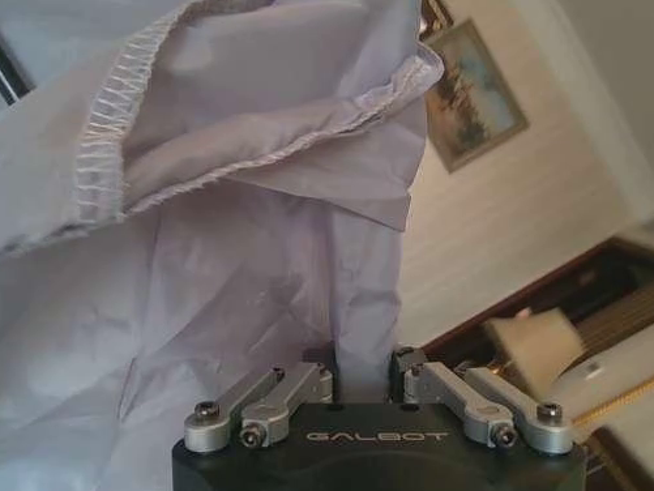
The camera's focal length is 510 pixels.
Can you tell how far the surface at (531, 252) is from the camera?
A) 3.6 meters
B) 7.8 meters
A

Estimate the distance from the camera to the surface at (620, 481).
A) 0.8 meters
B) 1.7 meters
B

Along the viewing direction, how far away is the surface at (518, 260)?
A) 3.6 meters
B) 12.9 meters
C) 6.8 meters
A

